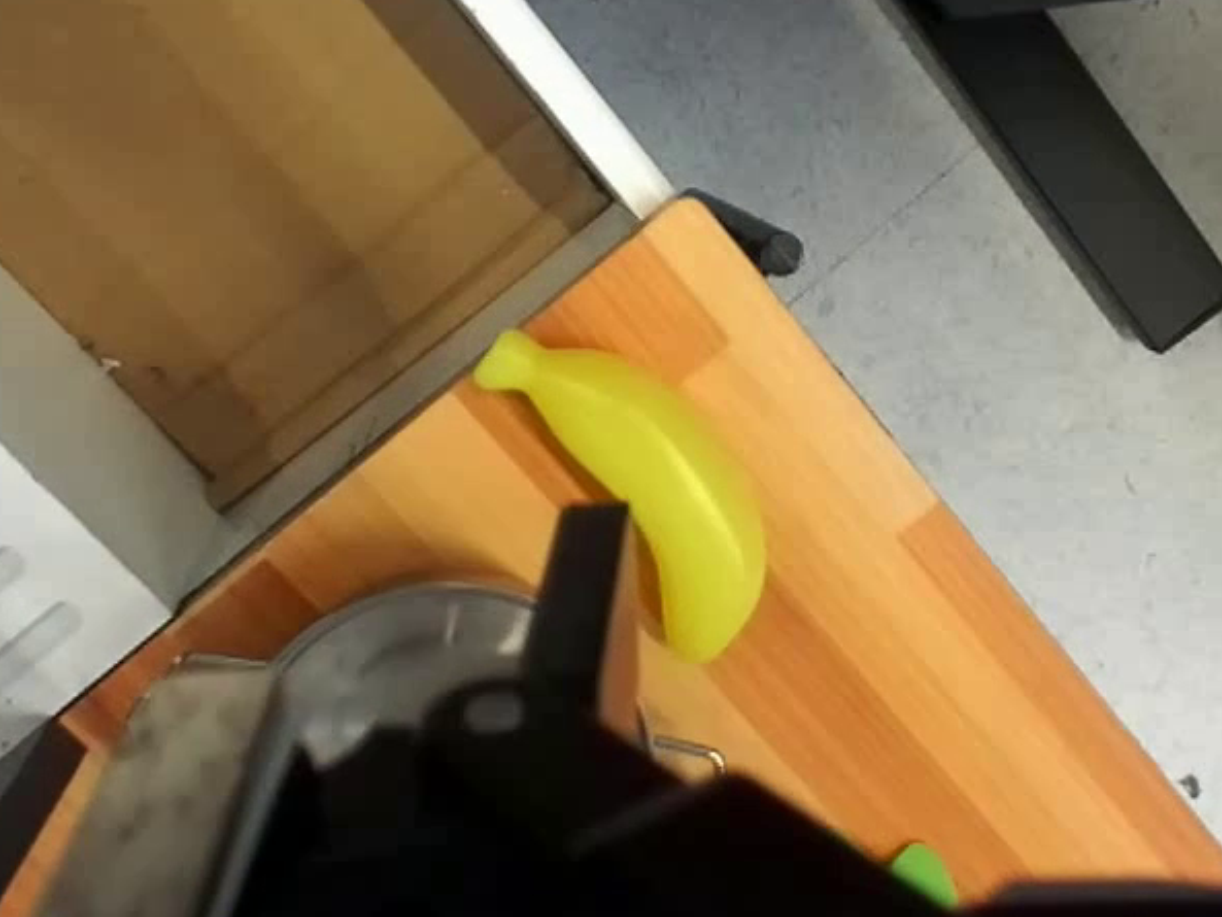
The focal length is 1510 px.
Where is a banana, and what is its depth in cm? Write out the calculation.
Location: (691, 497)
Edge pixels: (553, 348), (751, 619)
Apparent size = √((751 - 553)² + (619 - 348)²) = 336 px
True size ≈ 8.0 cm
Distance = focal length × true size / apparent size = 1510 × 8.0 / 336 = 36.0 cm
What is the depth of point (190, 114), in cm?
42.6
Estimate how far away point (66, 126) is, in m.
0.420
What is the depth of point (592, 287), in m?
0.364
